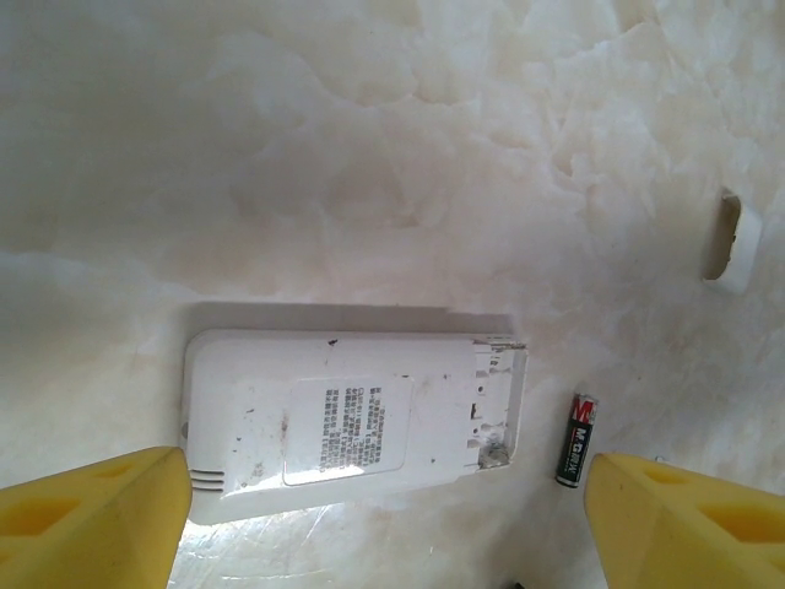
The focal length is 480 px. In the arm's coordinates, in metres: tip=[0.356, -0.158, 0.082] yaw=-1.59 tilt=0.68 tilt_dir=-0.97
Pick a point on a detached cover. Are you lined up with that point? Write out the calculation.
Detached cover: pixel (730, 242)
Going straight down, the gripper lands at: (288, 407)
Offset right in the picture ≈ 0.291 m
Offset up in the picture ≈ 0.054 m
Picture right, in the arm's axes = (cos(yaw), sin(yaw)) = (cos(-1.59), sin(-1.59)) = (-0.019, -1.000)
Picture up, in the arm's axes = (-sin(yaw), cos(yaw)) = (1.000, -0.019)
Move = offset right × picture right + offset up × picture up = 0.291 × (-0.019, -1.000) + 0.054 × (1.000, -0.019) = (0.048, -0.292) m
Target = tip + move = (0.356, -0.158) + (0.048, -0.292) = (0.404, -0.450) m
Distance to move = √(0.048² + (-0.292)²) = 0.296 m
Lined up (within 0.02 m)? 0.296 ≥ 0.02, so no
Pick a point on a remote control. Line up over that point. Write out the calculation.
Remote control: pixel (356, 423)
Going straight down, the gripper lands at: (288, 407)
Offset right in the picture ≈ 0.022 m
Offset up in the picture ≈ -0.009 m
Picture right, in the arm's axes = (cos(yaw), sin(yaw)) = (cos(-1.59), sin(-1.59)) = (-0.019, -1.000)
Picture up, in the arm's axes = (-sin(yaw), cos(yaw)) = (1.000, -0.019)
Move = offset right × picture right + offset up × picture up = 0.022 × (-0.019, -1.000) + (-0.009) × (1.000, -0.019) = (-0.009, -0.022) m
Target = tip + move = (0.356, -0.158) + (-0.009, -0.022) = (0.347, -0.180) m
Distance to move = √((-0.009)² + (-0.022)²) = 0.024 m
Lined up before moving (within 0.02 m)? 0.024 ≥ 0.02, so no
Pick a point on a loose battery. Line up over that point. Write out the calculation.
Loose battery: pixel (577, 423)
Going straight down, the gripper lands at: (288, 407)
Offset right in the picture ≈ 0.145 m
Offset up in the picture ≈ -0.034 m
Picture right, in the arm's axes = (cos(yaw), sin(yaw)) = (cos(-1.59), sin(-1.59)) = (-0.019, -1.000)
Picture up, in the arm's axes = (-sin(yaw), cos(yaw)) = (1.000, -0.019)
Move = offset right × picture right + offset up × picture up = 0.145 × (-0.019, -1.000) + (-0.034) × (1.000, -0.019) = (-0.037, -0.144) m
Target = tip + move = (0.356, -0.158) + (-0.037, -0.144) = (0.319, -0.302) m
Distance to move = √((-0.037)² + (-0.144)²) = 0.149 m
Lined up before moving (within 0.02 m)? 0.149 ≥ 0.02, so no
